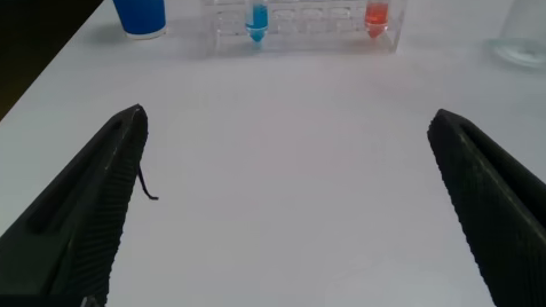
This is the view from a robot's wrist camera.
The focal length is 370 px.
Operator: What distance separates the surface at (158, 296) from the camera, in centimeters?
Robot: Approximately 23.7 cm.
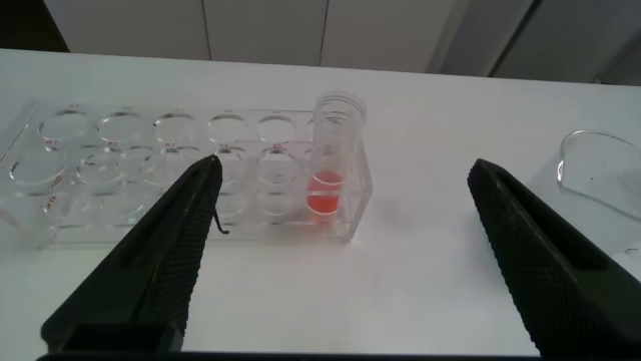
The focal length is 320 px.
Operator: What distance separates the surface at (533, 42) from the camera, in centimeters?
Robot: Approximately 130.4 cm.
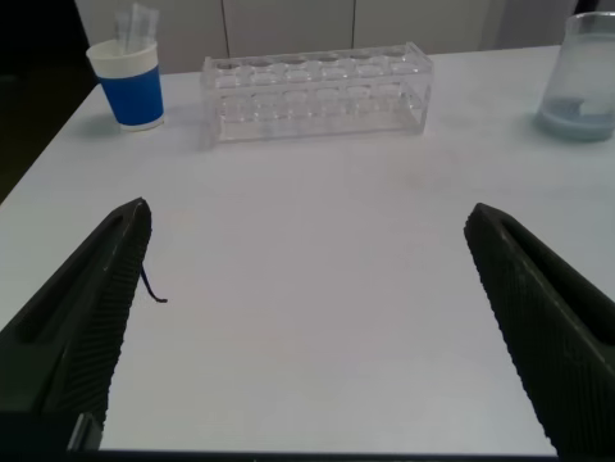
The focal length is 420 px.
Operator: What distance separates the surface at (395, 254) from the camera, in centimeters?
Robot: Approximately 32.4 cm.
